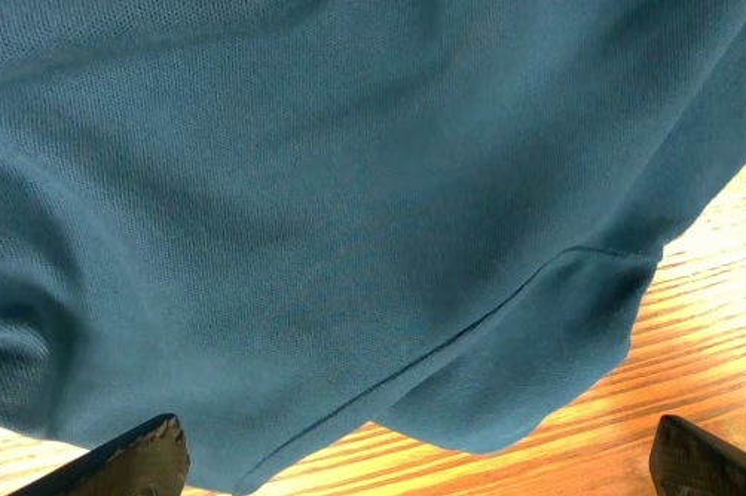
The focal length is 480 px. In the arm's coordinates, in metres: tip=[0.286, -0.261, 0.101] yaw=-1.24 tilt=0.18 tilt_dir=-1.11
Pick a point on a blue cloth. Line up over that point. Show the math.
Blue cloth: at (318, 210)
Spot straight below the gripper: (372, 242)
Gap right in the image ≈ -0.019 m
Gap up in the image ≈ 0.015 m
Image right, in the arm's axes = (cos(yaw), sin(yaw)) = (cos(-1.24), sin(-1.24)) = (0.325, -0.946)
Image up, in the arm's axes = (-sin(yaw), cos(yaw)) = (0.946, 0.325)
Move = gap right * image right + gap up * image up = -0.019 * (0.325, -0.946) + 0.015 * (0.946, 0.325) = (0.008, 0.023) m
Goal = tip + move = (0.286, -0.261) + (0.008, 0.023) = (0.294, -0.238) m
Length of the move = sqrt(0.008^2 + 0.023^2) = 0.024 m
Lined up before moving (within 0.02 m)? 0.024 >= 0.02, so no
